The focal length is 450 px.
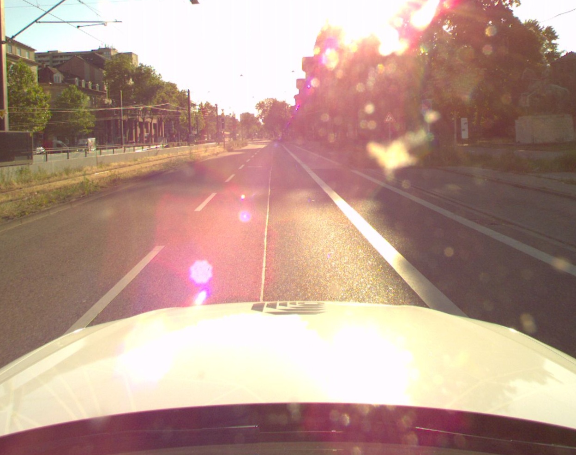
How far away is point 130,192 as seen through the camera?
12718 mm

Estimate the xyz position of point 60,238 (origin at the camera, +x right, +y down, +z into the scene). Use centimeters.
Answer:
(-349, 14, 699)

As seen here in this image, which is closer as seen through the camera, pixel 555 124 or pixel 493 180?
pixel 493 180

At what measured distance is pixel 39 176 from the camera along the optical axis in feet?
54.5

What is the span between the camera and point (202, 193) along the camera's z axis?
39.6ft

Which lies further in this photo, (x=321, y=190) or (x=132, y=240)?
(x=321, y=190)

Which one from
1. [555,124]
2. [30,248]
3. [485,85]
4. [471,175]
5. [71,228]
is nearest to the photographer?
[30,248]

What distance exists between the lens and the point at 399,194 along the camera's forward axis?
11248mm

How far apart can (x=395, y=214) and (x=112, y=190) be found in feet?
27.0

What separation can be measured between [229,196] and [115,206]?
2.74 metres

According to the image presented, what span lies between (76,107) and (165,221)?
6877cm

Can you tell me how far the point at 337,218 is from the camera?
8363mm

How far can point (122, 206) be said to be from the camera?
10153 mm

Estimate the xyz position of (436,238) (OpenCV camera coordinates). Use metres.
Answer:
(2.16, 0.13, 6.70)

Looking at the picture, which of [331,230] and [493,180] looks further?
[493,180]

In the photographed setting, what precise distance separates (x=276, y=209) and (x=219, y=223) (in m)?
1.72

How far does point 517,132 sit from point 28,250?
29724 millimetres

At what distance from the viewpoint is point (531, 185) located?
35.8 feet

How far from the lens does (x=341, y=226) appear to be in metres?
7.68

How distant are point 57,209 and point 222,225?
14.0 feet

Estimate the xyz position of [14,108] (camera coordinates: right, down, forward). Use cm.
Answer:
(-3232, -1367, 5073)

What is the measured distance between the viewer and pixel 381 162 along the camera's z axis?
19.5m

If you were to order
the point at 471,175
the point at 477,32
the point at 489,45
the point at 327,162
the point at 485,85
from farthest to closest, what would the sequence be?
the point at 485,85, the point at 477,32, the point at 489,45, the point at 327,162, the point at 471,175
